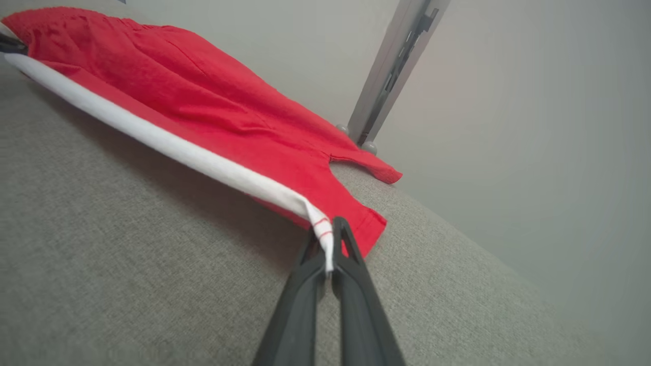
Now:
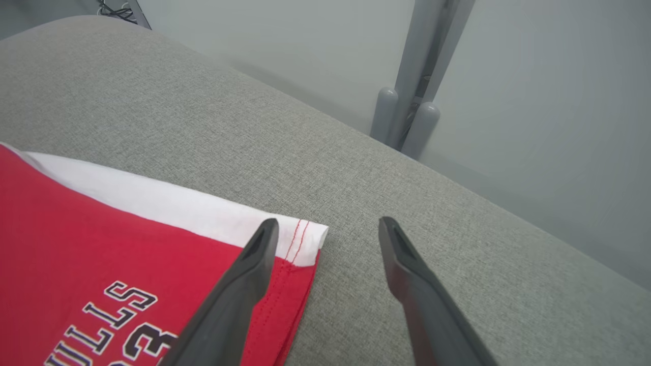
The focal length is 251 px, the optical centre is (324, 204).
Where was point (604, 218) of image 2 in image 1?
[495, 244]
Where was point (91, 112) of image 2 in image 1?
hidden
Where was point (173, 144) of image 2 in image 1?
hidden
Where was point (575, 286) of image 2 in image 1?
[470, 240]
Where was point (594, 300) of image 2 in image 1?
[481, 249]
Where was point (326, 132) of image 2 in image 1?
hidden
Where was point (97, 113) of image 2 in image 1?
hidden
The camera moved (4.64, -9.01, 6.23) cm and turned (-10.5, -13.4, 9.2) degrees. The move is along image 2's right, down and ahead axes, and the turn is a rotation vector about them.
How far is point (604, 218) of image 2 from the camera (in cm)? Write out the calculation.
In image 1: (495, 244)
Lens distortion: too large to triangulate
Depth by eye ≈ 35.2 cm
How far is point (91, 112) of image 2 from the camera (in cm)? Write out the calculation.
In image 1: hidden, so can't triangulate
Depth by eye ≈ 21.2 cm
